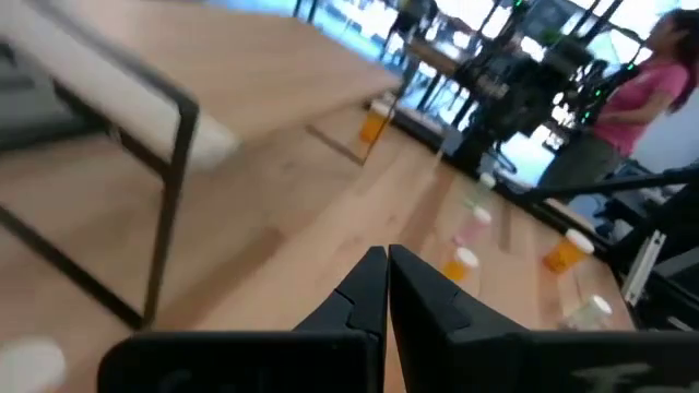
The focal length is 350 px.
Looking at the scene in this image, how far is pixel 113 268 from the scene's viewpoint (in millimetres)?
271

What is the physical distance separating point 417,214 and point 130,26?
41.3 centimetres

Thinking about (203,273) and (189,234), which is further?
(189,234)

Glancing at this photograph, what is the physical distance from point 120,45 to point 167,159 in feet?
0.400

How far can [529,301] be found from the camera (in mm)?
491

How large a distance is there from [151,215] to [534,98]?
0.549 m

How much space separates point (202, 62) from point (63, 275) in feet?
0.606

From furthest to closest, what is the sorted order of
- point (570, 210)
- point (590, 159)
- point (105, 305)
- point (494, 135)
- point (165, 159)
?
point (590, 159), point (570, 210), point (494, 135), point (105, 305), point (165, 159)

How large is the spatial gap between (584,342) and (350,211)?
1.424 ft

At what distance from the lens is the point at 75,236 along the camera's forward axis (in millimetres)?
278

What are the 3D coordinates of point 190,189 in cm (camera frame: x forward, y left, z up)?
(37.1, 17.1, 1.1)

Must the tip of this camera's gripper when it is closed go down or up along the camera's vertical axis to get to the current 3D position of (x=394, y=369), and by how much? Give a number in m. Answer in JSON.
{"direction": "down", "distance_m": 0.132}

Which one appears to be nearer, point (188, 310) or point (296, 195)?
point (188, 310)

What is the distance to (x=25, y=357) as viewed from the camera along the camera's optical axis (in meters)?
0.208

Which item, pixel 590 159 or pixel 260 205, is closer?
pixel 260 205

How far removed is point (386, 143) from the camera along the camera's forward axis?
2.277ft

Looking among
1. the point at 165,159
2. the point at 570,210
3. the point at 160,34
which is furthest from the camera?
the point at 570,210

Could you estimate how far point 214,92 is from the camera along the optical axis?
241 millimetres

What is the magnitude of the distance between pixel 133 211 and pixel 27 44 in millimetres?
162

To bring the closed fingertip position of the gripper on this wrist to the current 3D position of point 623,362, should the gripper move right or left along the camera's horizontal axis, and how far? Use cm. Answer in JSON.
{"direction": "right", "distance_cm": 1.7}

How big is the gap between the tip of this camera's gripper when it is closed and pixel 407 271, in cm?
2.5

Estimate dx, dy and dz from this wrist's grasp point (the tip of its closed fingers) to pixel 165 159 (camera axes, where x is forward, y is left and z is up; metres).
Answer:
(0.063, 0.102, 0.039)

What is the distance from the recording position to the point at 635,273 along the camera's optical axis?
0.662 m

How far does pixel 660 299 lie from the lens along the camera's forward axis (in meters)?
0.719

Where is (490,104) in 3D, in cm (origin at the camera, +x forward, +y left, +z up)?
(58.3, -22.9, 15.9)

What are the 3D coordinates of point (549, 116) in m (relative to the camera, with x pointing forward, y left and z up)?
(0.544, -0.306, 0.130)

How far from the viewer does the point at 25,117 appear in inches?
13.38
